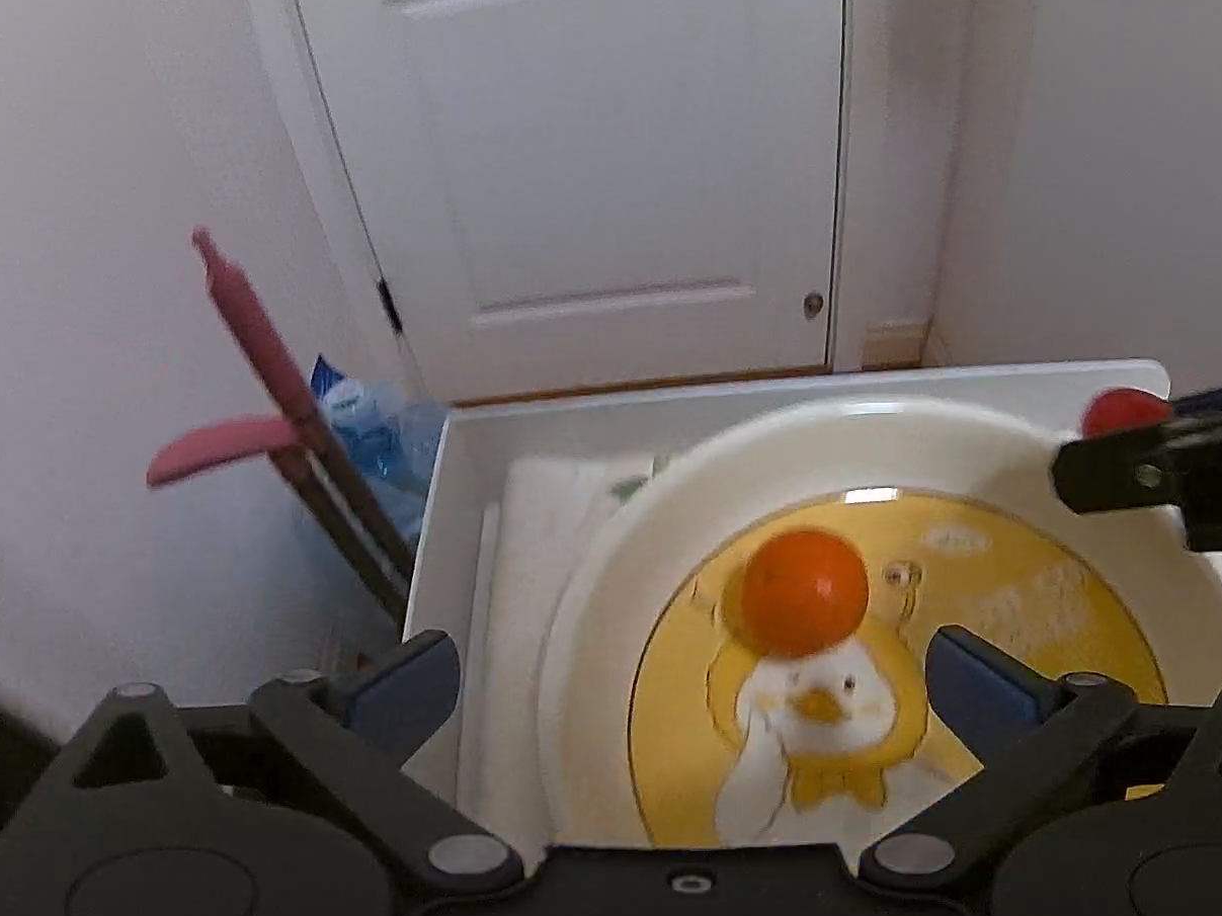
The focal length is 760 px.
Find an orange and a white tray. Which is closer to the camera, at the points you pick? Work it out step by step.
Orange: pixel (804, 594), depth ≈ 19.5 cm
White tray: pixel (459, 494), depth ≈ 23.3 cm
Depths: 19.5 < 23.3
Closer: orange
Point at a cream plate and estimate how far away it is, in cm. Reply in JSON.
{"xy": [905, 431], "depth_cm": 24.1}
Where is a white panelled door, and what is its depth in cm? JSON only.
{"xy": [600, 68], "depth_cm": 95.0}
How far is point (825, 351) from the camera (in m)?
1.39
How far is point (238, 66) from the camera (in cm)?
77.3
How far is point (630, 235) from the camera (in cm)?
116.9
